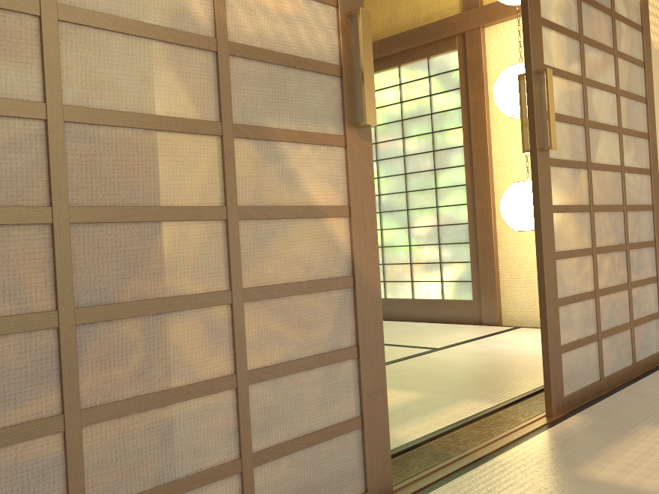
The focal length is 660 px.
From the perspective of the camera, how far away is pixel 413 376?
10.8 ft

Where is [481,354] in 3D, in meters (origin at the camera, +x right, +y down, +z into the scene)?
(0.87, 0.61, 3.78)

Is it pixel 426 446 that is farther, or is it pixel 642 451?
pixel 426 446

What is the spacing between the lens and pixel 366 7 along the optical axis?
5717mm

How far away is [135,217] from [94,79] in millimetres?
263

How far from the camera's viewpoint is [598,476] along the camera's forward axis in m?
1.83

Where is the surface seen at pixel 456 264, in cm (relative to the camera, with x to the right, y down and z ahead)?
(100, 14, 523)

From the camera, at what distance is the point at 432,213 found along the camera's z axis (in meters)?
5.37

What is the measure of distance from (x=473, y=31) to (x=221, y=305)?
414 centimetres

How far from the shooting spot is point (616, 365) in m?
2.91

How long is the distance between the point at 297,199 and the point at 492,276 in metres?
3.59

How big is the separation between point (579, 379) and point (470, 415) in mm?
493

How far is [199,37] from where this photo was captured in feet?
4.57

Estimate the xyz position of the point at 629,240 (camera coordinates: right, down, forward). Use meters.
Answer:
(1.40, -0.03, 3.08)

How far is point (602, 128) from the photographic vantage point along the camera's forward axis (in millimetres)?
2892

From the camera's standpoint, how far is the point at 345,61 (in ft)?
5.61

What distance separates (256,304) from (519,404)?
1598 millimetres

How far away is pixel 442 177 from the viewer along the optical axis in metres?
5.28

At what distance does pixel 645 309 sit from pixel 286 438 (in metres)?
2.32

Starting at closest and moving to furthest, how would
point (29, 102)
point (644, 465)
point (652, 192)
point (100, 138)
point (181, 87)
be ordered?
1. point (29, 102)
2. point (100, 138)
3. point (181, 87)
4. point (644, 465)
5. point (652, 192)

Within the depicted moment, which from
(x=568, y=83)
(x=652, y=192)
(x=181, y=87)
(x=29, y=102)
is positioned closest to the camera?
(x=29, y=102)

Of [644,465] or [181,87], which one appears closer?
[181,87]

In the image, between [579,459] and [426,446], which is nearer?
[579,459]
